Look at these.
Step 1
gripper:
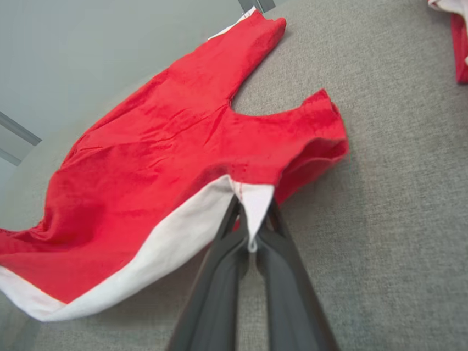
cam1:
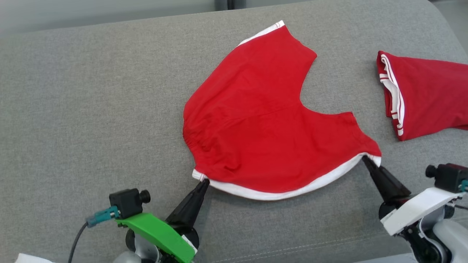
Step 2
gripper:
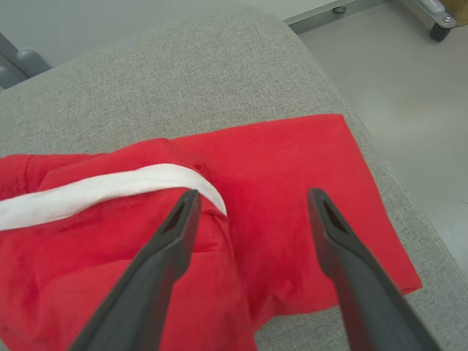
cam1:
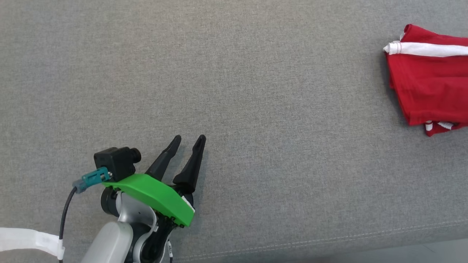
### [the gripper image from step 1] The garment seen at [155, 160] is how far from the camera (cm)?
Its depth is about 24.6 cm.

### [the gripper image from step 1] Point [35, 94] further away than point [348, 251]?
Yes.

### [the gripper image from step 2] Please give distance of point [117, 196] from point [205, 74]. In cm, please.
My estimate is 16.4 cm.

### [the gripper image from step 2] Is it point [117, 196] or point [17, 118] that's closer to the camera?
The nearer one is point [117, 196].

